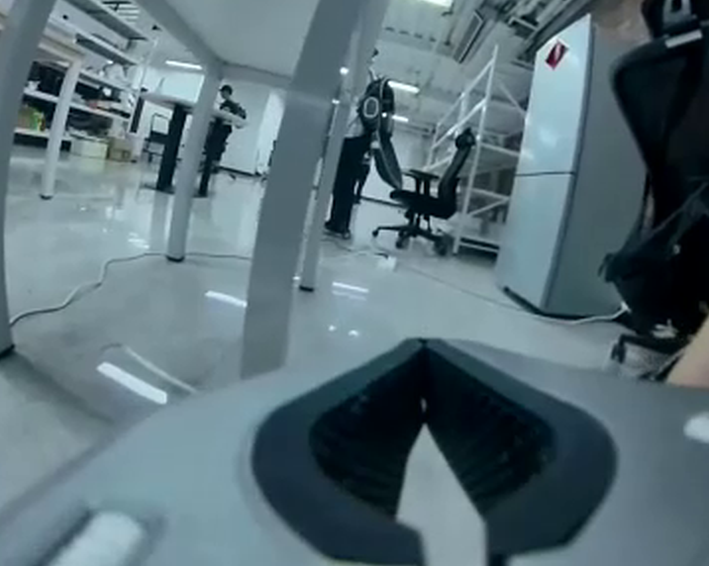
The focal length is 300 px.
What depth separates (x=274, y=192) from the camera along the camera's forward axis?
12.07 inches

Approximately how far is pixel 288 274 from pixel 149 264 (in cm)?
86.3

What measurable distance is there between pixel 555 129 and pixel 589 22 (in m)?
0.571

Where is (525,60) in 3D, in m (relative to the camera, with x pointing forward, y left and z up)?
(2.467, -1.988, 2.560)

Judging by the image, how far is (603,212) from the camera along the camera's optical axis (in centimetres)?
100.3

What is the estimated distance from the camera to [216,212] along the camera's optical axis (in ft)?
6.437

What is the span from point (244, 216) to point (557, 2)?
3154mm

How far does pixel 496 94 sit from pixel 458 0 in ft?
4.569

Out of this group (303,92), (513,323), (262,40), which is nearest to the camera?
(303,92)

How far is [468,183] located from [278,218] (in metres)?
2.312

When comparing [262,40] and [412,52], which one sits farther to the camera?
[412,52]

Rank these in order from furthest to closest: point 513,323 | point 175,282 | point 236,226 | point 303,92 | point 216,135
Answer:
point 216,135 → point 236,226 → point 513,323 → point 175,282 → point 303,92

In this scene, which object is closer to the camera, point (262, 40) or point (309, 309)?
point (262, 40)

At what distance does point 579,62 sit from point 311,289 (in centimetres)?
154.8

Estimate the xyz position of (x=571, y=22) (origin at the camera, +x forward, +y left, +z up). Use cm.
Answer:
(154.0, -192.2, 226.2)

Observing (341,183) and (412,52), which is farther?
(412,52)

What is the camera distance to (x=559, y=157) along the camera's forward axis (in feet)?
3.466

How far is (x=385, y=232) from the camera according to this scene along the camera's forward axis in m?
2.684

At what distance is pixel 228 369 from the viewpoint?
616mm

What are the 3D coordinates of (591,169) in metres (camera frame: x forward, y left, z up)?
(0.958, -1.006, 0.435)

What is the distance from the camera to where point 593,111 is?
2.893 feet

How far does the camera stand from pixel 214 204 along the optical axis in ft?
7.250

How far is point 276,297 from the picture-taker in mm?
347
